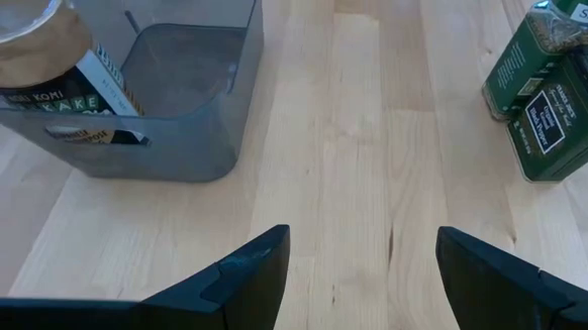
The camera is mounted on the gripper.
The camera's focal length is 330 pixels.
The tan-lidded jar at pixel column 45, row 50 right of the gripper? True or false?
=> false
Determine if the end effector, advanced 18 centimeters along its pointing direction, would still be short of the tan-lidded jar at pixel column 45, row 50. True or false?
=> false
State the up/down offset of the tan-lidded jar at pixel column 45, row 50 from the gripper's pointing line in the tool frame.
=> 6.3 centimeters up
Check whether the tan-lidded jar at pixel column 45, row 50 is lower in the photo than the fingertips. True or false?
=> false
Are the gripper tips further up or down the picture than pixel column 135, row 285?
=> up
